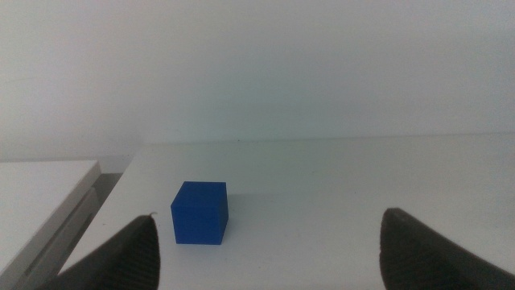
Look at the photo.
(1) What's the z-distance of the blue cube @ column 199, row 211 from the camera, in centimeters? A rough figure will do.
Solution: 38 cm.
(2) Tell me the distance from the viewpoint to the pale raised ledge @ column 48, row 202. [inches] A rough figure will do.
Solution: 19 in.
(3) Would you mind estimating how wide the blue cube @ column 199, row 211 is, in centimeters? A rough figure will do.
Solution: 7 cm.
